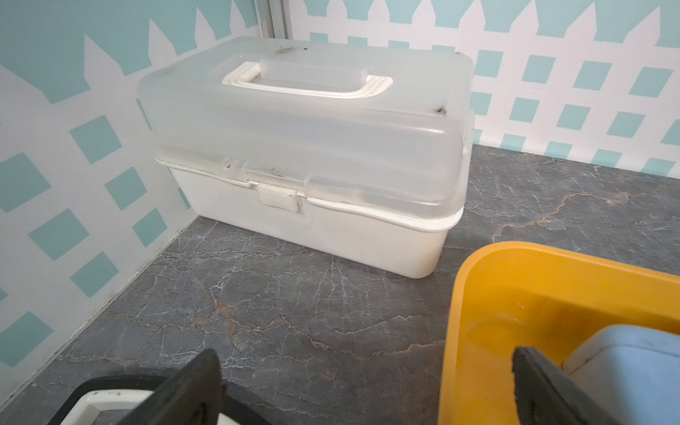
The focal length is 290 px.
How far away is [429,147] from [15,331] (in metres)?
0.323

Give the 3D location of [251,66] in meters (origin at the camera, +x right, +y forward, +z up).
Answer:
(-0.070, 0.241, 0.111)

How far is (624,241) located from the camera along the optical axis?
264mm

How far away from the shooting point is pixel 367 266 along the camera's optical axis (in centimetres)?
25.5

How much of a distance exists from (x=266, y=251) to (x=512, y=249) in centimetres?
20.0

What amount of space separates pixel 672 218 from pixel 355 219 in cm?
34.4

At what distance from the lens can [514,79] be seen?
354 mm

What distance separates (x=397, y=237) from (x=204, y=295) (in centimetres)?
16.2

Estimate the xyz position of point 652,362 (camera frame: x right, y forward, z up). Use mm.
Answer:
(133, 116, -60)

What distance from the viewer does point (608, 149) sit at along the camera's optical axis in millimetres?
358

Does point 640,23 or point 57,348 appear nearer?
point 57,348

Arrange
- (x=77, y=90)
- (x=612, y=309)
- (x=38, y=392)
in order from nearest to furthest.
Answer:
(x=612, y=309), (x=38, y=392), (x=77, y=90)

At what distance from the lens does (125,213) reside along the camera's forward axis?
0.295 metres

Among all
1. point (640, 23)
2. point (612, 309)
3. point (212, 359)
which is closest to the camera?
point (212, 359)

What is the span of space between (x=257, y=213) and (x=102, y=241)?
0.147 m

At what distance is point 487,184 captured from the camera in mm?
330

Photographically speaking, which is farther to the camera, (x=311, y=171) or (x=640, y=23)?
(x=640, y=23)

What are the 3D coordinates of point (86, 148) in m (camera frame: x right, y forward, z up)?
(-0.205, 0.255, 0.049)

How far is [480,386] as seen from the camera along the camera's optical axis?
0.597 ft

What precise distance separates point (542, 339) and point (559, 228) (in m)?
0.130

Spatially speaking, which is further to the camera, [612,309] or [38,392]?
[38,392]

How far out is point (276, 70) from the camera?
23.6 centimetres

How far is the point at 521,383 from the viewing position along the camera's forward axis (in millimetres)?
85
